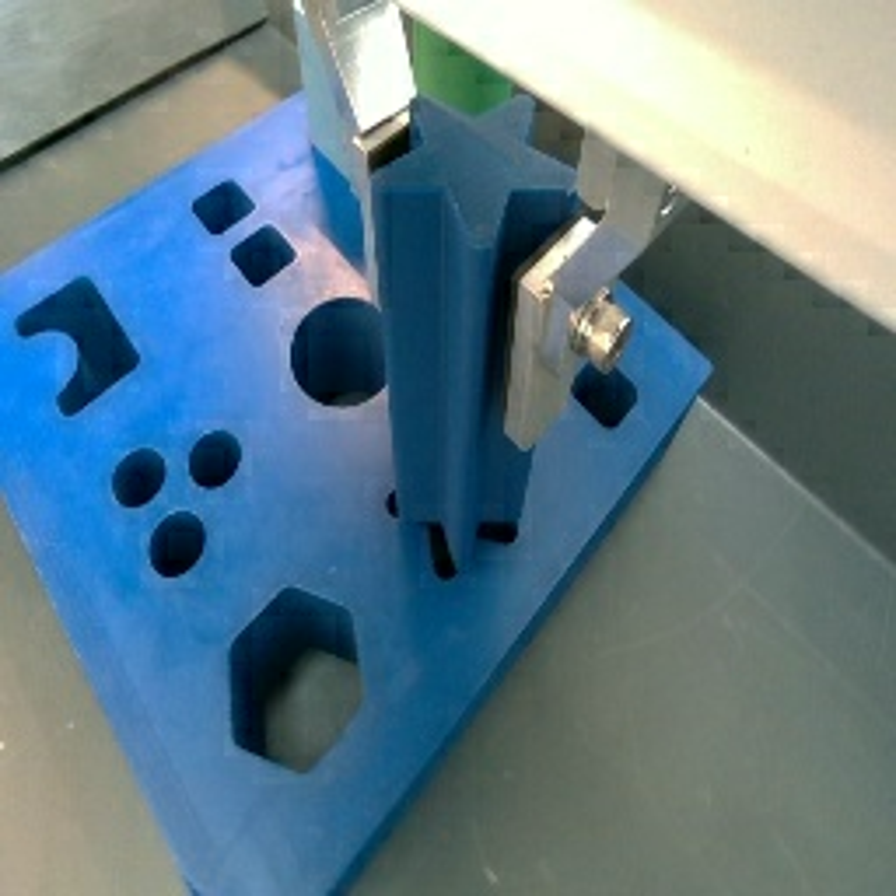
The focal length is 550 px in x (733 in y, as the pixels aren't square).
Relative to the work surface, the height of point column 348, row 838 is 2.0 inches.
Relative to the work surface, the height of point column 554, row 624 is 0.0 inches.
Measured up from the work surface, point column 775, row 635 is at 0.0 inches.
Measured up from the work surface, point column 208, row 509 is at 2.0 inches.
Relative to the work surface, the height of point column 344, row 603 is 2.0 inches.
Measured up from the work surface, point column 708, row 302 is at 1.2 inches.
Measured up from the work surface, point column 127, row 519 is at 2.0 inches.
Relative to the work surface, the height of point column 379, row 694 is 2.0 inches.
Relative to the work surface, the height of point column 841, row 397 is 1.4 inches.
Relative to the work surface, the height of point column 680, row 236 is 1.8 inches.
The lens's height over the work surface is 8.8 inches.
